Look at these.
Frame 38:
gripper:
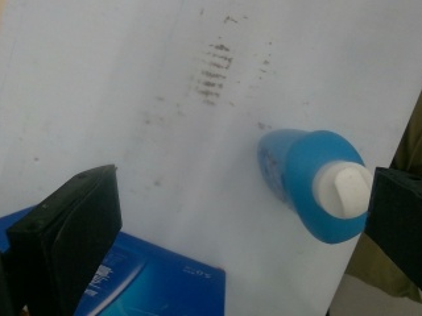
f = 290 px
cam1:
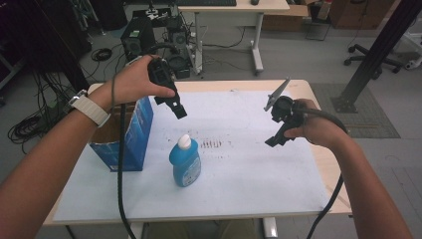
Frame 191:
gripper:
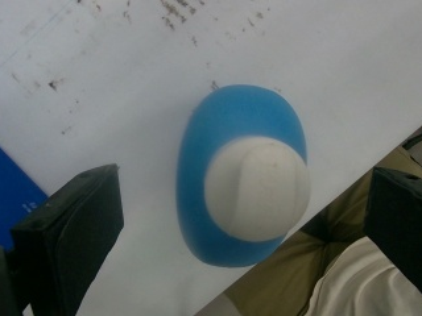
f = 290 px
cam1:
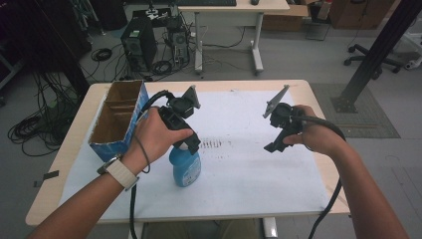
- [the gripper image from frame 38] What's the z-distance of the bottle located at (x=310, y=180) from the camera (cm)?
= 17.2
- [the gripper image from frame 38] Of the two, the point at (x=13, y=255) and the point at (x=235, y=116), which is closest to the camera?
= point at (x=13, y=255)
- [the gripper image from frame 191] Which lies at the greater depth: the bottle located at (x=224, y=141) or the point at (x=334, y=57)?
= point at (x=334, y=57)
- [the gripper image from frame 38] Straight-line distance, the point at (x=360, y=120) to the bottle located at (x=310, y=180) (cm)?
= 21.4
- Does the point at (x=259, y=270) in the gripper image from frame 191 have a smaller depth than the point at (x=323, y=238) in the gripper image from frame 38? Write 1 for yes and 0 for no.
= 0
